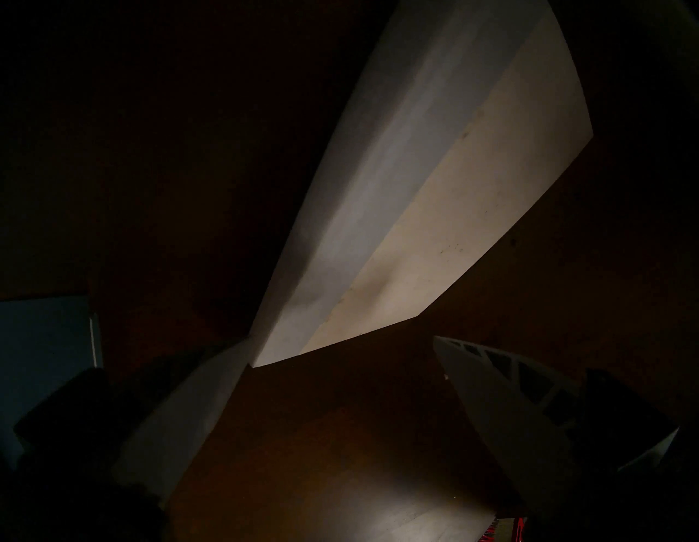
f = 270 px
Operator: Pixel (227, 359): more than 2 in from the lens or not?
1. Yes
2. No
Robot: 1
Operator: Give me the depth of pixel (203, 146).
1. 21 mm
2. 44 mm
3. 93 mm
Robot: 3
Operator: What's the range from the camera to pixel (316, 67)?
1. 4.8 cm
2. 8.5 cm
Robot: 2
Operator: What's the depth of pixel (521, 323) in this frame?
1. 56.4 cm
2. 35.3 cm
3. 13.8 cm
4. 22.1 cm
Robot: 4
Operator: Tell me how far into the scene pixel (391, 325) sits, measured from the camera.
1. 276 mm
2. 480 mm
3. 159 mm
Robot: 1
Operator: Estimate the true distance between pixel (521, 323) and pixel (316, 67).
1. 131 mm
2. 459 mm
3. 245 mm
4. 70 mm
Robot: 3
